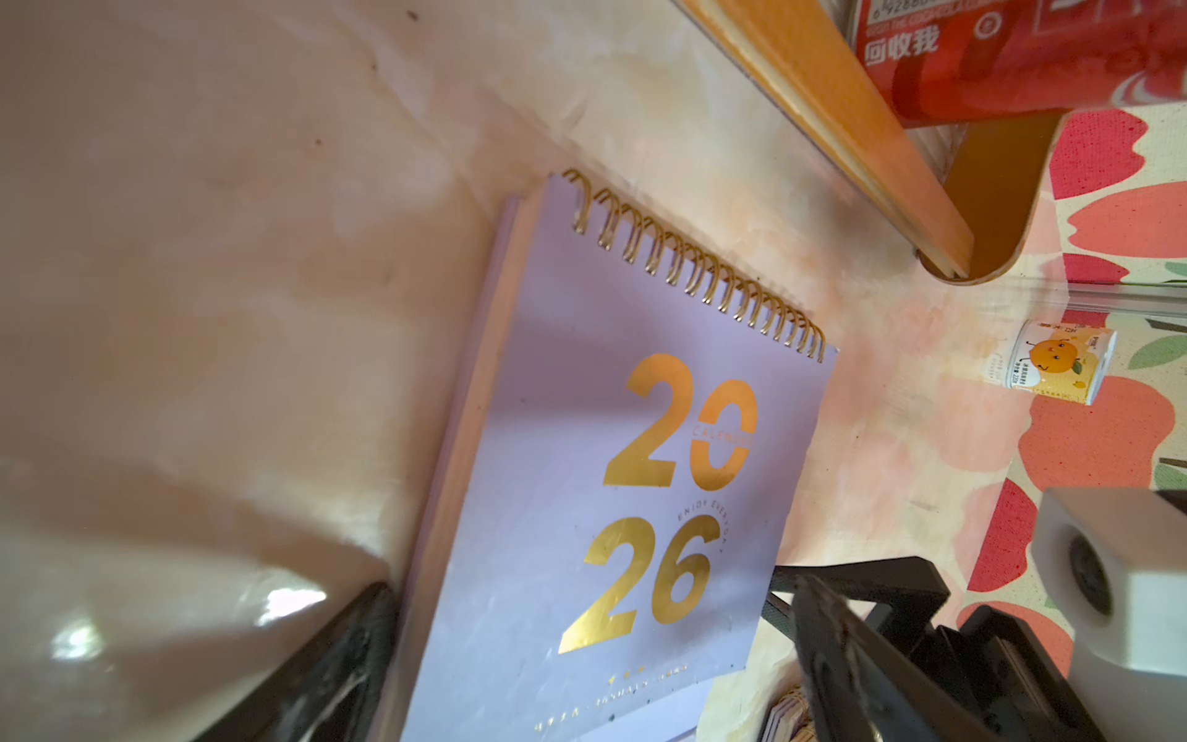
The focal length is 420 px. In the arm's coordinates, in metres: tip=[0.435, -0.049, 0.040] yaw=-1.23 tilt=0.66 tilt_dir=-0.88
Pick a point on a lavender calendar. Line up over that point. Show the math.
Lavender calendar: pixel (617, 489)
Where the gripper would land: (538, 543)
Gap right in the image ≈ 0.028 m
Gap up in the image ≈ 0.006 m
Image right, in the arm's axes = (cos(yaw), sin(yaw)) = (cos(-1.23), sin(-1.23)) = (0.334, -0.942)
Image up, in the arm's axes = (-sin(yaw), cos(yaw)) = (0.942, 0.334)
Move = gap right × image right + gap up × image up = 0.028 × (0.334, -0.942) + 0.006 × (0.942, 0.334) = (0.015, -0.024) m
New position = tip + move = (0.435, -0.049) + (0.015, -0.024) = (0.450, -0.073) m
Length of the move = √(0.015² + (-0.024)²) = 0.028 m
Lined up to begin with (within 0.02 m)? 0.028 ≥ 0.02, so no
